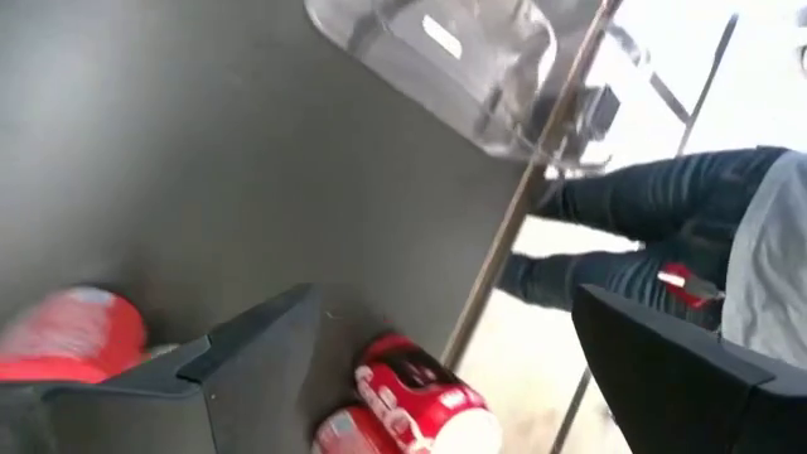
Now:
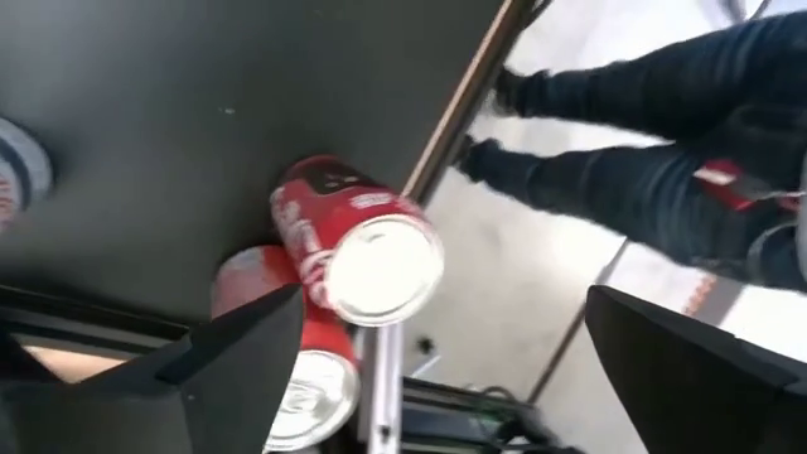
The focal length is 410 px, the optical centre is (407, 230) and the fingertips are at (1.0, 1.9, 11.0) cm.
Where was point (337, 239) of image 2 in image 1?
[436, 432]
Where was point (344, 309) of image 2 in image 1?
out of view
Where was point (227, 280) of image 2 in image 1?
[331, 446]
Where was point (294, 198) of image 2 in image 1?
[386, 385]
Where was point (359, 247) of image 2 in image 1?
[450, 436]
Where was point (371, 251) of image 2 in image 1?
[457, 437]
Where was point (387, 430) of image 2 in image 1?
out of view
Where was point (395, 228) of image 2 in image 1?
[470, 417]
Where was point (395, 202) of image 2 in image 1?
[468, 397]
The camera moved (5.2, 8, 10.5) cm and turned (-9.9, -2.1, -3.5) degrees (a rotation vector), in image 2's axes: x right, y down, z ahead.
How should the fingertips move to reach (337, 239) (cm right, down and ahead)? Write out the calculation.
Match in image 1: (436, 432)
Lens distortion: small
Without the rotation = (436, 432) rotated by (9.9, 2.1, 3.5) degrees = (439, 352)
Shift in y = 352 - 239 = 113 px
Pixels from centre = 352 - 230 = 122 px
Depth = (focal length * move down - pixels from centre * move ahead) / shift = (410 * 8 - 122 * 10.5) / 113 = (3280 - 1281) / 113 = 1999 / 113 = 17.7 cm
Right of the camera = (x - centre x) * depth / focal length = (337 - 407) * 17.7 / 410 = -3.0 cm
Down from the camera = (y - centre y) * depth / focal length = (239 - 230) * 17.7 / 410 = 0.4 cm
From the fingertips = (right, down, depth) - fingertips = (-3.0, 0.4, 17.7) - (1.0, 1.9, 11.0) = (-4.0, -1.5, 6.7) cm
Is that point where the fingertips would close? no
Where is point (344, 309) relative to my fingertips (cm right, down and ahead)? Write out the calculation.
Match in image 1: out of view, so can't triangulate
Estimated depth ~ 18.1 cm
Right of the camera = (x - centre x) * depth / focal length = (344 - 407) * 18.1 / 410 = -2.8 cm
Down from the camera = (y - centre y) * depth / focal length = (309 - 230) * 18.1 / 410 = 3.5 cm
From the fingertips = (right, down, depth) - fingertips = (-2.8, 3.5, 18.1) - (1.0, 1.9, 11.0) = (-3.8, 1.6, 7.1) cm
Is that point where the fingertips would close? no
